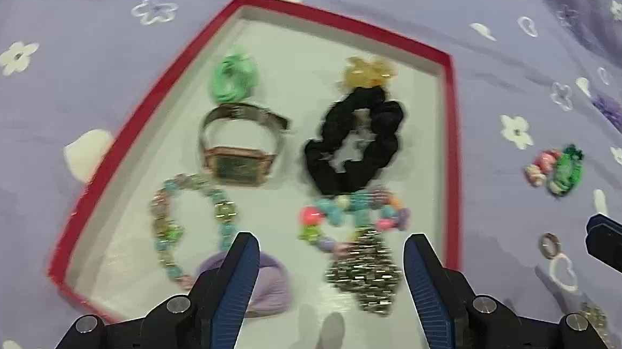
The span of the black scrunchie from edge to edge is five centimetres.
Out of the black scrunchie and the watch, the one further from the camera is the black scrunchie.
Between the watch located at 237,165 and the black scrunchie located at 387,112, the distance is eleven centimetres.
